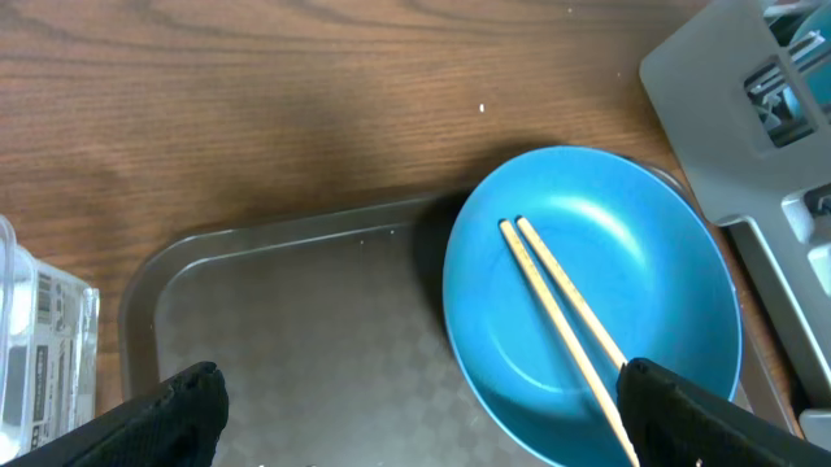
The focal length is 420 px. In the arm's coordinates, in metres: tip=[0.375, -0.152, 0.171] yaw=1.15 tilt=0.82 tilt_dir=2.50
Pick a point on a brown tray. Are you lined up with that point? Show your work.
Brown tray: pixel (295, 300)
Where the gripper would land, going straight down: (349, 381)
Error right in the image ≈ -0.036 m
Error up in the image ≈ 0.048 m
Image right, in the arm's axes = (cos(yaw), sin(yaw)) = (cos(1.15), sin(1.15)) = (0.408, 0.913)
Image up, in the arm's axes = (-sin(yaw), cos(yaw)) = (-0.913, 0.408)
Move = error right × image right + error up × image up = -0.036 × (0.408, 0.913) + 0.048 × (-0.913, 0.408) = (-0.059, -0.013) m
Target = tip + move = (0.375, -0.152) + (-0.059, -0.013) = (0.316, -0.165) m
Length of the move = √((-0.059)² + (-0.013)²) = 0.060 m
Lined up (within 0.02 m)? 0.060 ≥ 0.02, so no
